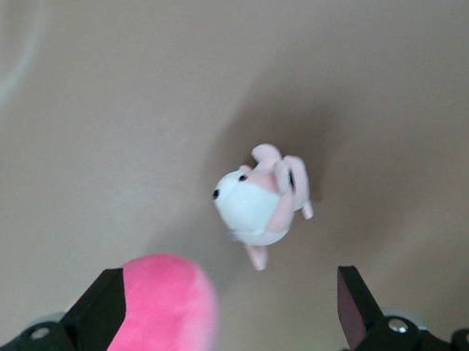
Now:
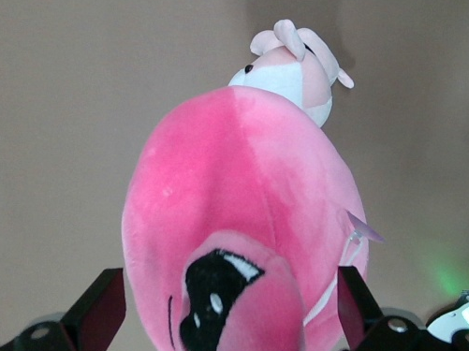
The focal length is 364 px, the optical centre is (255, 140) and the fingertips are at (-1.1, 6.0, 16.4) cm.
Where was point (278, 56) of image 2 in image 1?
[267, 181]
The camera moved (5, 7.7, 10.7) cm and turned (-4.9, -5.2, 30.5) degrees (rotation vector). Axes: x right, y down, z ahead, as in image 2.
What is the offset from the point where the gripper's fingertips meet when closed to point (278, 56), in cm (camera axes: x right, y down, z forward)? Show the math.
Match in image 1: (267, 181)
Lens distortion: small
With the camera's turn undone = (267, 181) rotated by (4.9, 5.2, -30.5) degrees = (310, 131)
Disparity in y = 131 - 56 = 75 px
Pixels from centre = 131 - 140 = -9 px
Depth = (focal length × move down - pixels from centre × move ahead) / disparity = (364 × 7.7 - (-9) × 10.7) / 75 = (2802.8 - (-96.3)) / 75 = 2899.1 / 75 = 38.7 cm
Right of the camera = (x - centre x) × depth / focal length = (278 - 255) × 38.7 / 364 = 2.4 cm
Down from the camera = (y - centre y) × depth / focal length = (56 - 140) × 38.7 / 364 = -8.9 cm
From the fingertips = (right, down, depth) - fingertips = (2.4, -8.9, 38.7) - (-1.1, 6.0, 16.4) = (3.5, -14.9, 22.3) cm
Is that point where the fingertips would close? no
